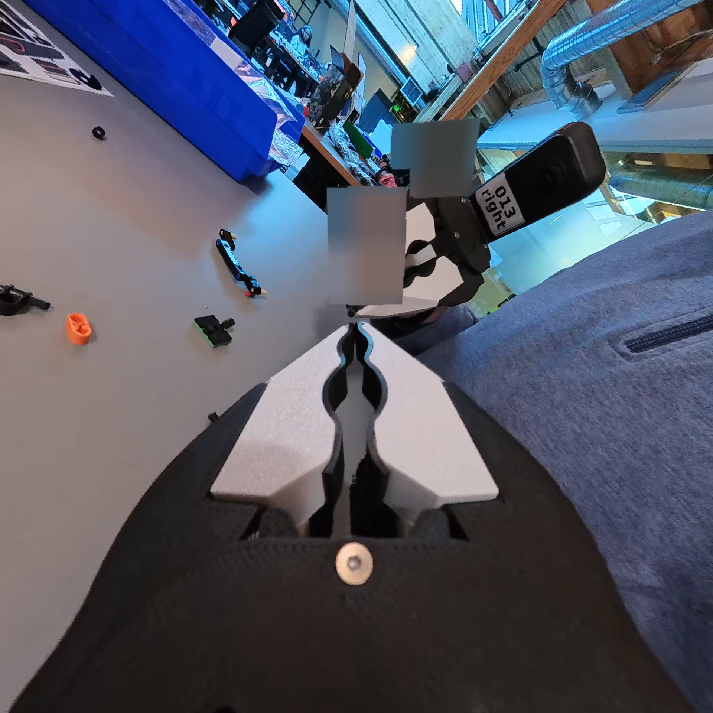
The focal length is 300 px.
Operator: What distance is the spot at <650, 116> from the camera at?
Robot: Looks like 271 cm.
Operator: What distance is the spot at <609, 189> from the camera at?
Robot: Looks like 367 cm.
Operator: What distance is the spot at <44, 522> from the camera at?
Robot: Looks like 11 cm.
